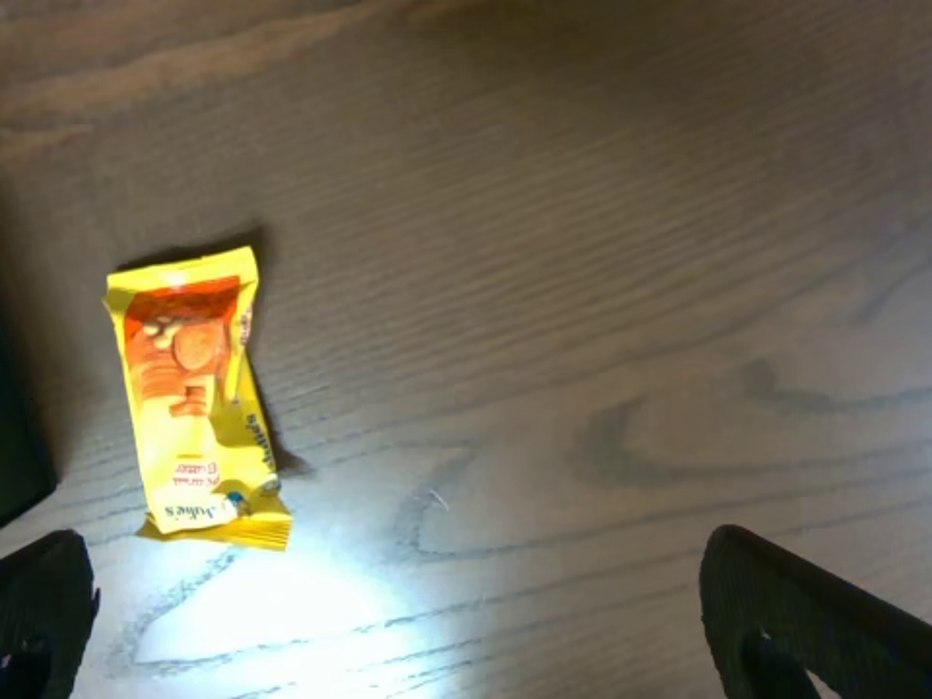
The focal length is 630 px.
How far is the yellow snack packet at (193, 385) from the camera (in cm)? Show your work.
Actual size ≈ 11.3 cm
Endpoints: (177, 262), (215, 541)
Apparent size = √((215 − 177)² + (541 − 262)²) = 282 px
Depth = focal length × actual size ÷ apparent size = 630 × 11.3 ÷ 282 = 25.2 cm
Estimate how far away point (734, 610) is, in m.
0.087
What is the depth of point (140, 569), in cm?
28.0
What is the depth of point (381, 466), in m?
0.277
